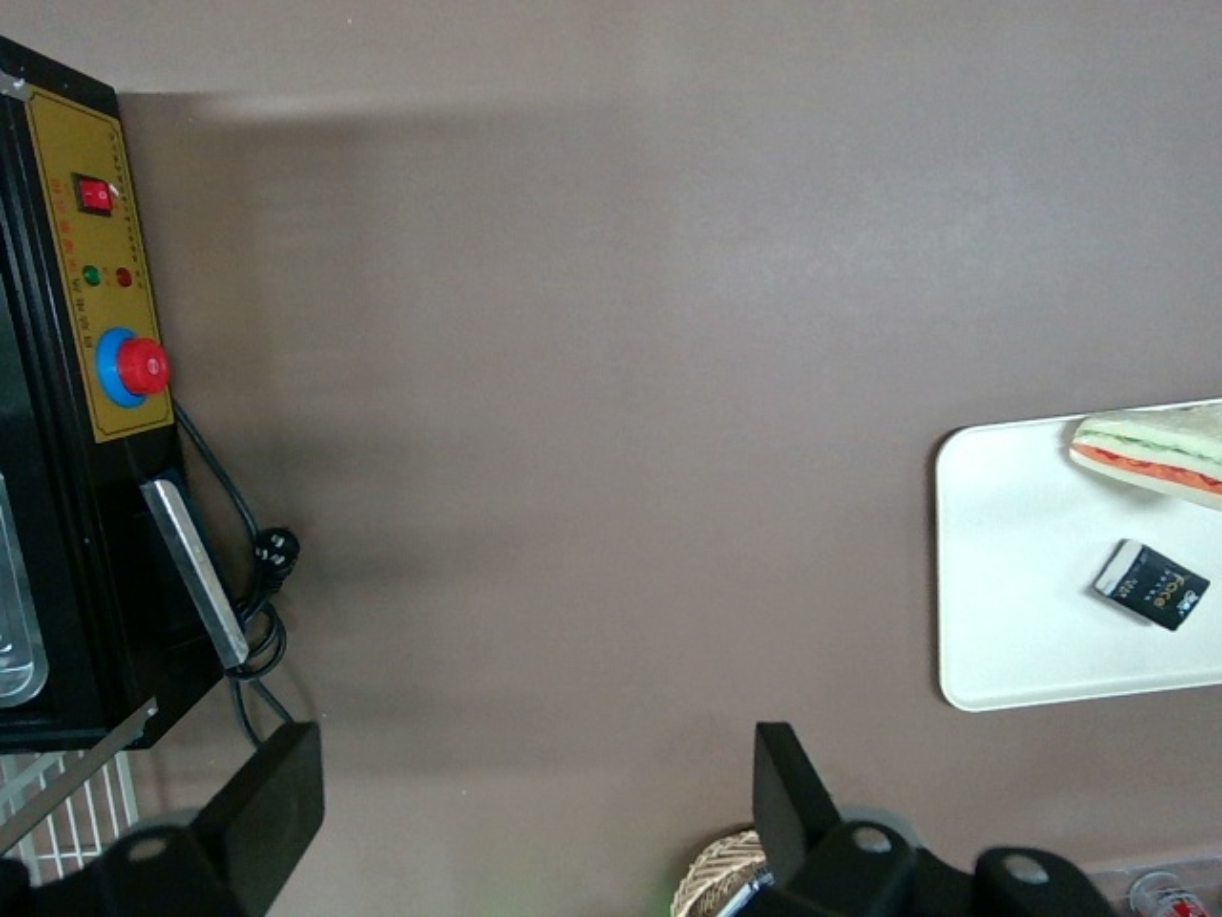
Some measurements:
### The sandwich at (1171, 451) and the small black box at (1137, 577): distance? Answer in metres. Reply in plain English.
From the sandwich at (1171, 451) to the small black box at (1137, 577) it is 0.137 m.

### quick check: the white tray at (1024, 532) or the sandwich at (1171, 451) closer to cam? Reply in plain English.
Of the white tray at (1024, 532) and the sandwich at (1171, 451), the one in front from the camera's view is the sandwich.

